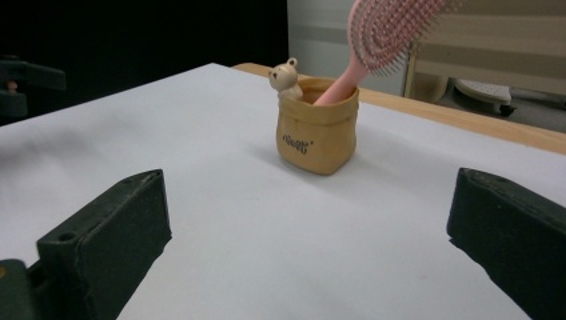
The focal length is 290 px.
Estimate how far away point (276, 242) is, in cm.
22.8
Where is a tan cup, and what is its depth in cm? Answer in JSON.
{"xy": [315, 128], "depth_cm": 26.4}
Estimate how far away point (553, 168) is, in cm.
27.6
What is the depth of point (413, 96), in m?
1.486
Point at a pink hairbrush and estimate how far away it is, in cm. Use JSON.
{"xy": [387, 23], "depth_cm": 24.5}
